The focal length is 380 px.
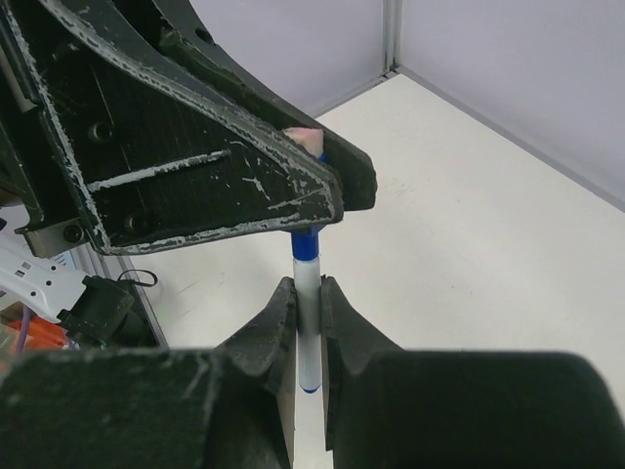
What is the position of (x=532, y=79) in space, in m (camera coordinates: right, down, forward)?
(0.373, -0.268, 0.641)

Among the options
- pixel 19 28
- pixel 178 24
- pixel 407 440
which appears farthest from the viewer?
pixel 178 24

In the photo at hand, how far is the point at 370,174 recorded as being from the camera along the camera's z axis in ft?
0.39

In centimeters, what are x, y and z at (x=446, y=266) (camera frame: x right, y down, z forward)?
(20.6, 4.5, 58.8)

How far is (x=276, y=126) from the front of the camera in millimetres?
120

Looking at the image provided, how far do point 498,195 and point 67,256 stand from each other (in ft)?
2.51

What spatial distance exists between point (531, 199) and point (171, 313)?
0.62 m

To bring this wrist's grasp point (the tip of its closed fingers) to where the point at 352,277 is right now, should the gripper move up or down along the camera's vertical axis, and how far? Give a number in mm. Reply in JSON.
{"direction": "down", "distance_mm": 46}

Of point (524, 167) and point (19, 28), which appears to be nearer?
point (19, 28)

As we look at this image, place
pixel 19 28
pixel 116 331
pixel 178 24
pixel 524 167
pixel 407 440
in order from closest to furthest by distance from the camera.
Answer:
pixel 407 440 < pixel 19 28 < pixel 178 24 < pixel 116 331 < pixel 524 167

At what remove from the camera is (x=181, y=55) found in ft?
0.42

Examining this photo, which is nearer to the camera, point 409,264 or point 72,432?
point 72,432

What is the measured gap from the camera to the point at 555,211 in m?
0.62

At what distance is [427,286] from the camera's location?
0.57 m

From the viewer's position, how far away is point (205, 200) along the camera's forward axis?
0.12 m

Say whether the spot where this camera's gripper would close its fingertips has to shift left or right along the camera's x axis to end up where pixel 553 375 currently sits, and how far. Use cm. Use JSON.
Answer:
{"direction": "right", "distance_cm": 2.2}

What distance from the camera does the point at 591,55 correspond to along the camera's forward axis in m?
0.55

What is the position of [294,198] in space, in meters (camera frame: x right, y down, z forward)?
(-0.006, -0.011, 0.107)

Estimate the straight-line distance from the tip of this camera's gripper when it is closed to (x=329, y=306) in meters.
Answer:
0.04

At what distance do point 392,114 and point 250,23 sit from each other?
331 mm

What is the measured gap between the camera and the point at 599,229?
593 mm

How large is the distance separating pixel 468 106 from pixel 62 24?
821 mm

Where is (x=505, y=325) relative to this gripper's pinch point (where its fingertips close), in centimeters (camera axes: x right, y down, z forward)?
(26.7, 10.5, 37.5)

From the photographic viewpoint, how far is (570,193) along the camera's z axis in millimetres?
637

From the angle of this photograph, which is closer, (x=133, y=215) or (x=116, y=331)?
(x=133, y=215)

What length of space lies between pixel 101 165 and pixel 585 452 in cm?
13.4
